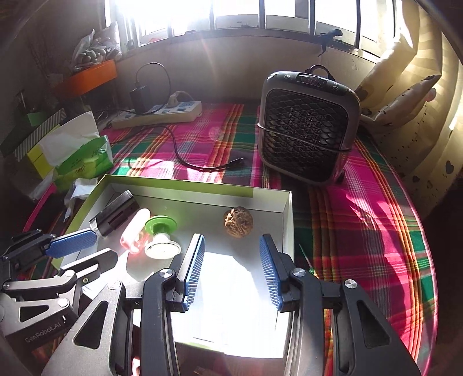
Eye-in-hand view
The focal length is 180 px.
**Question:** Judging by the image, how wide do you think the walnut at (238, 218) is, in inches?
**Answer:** approximately 1.1 in

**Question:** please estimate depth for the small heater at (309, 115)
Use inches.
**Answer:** approximately 6.3 in

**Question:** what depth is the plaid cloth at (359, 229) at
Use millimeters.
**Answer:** approximately 170 mm

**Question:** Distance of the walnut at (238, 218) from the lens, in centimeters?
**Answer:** approximately 16.3 cm

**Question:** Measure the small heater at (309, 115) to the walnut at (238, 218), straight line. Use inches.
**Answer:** approximately 5.0 in

